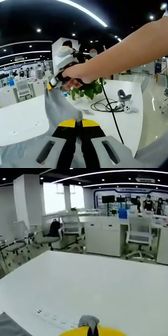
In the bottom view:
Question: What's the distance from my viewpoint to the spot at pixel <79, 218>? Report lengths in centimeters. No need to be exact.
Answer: About 275 centimeters

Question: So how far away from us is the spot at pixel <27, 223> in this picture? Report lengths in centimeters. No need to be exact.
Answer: About 397 centimeters

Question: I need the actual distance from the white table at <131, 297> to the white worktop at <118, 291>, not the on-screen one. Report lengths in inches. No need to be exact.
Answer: About 3 inches

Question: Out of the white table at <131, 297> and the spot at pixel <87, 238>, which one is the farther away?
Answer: The spot at pixel <87, 238>

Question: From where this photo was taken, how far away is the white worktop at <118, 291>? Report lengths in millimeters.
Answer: About 552 millimeters

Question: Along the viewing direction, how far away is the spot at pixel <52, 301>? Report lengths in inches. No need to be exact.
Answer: About 21 inches

